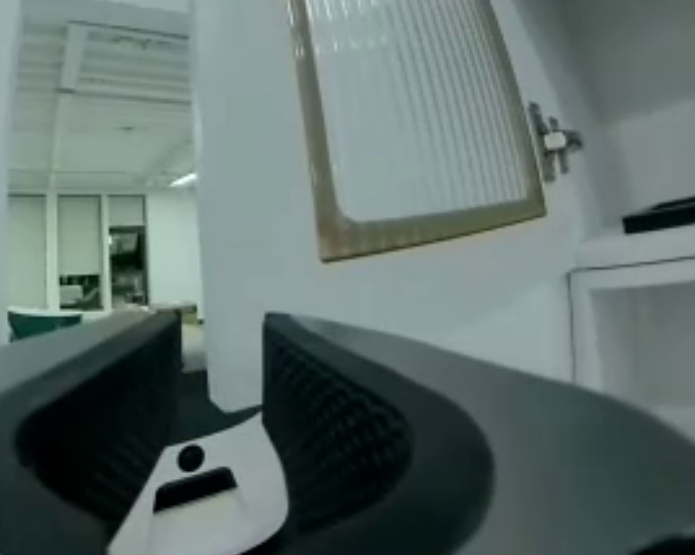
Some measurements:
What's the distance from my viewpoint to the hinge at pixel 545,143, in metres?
0.304 m
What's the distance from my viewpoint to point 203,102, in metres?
0.126 m
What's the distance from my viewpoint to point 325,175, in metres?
0.160 m
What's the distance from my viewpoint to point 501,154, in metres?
0.258 m
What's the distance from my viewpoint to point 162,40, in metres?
1.785 m
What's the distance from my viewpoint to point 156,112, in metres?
2.839 m
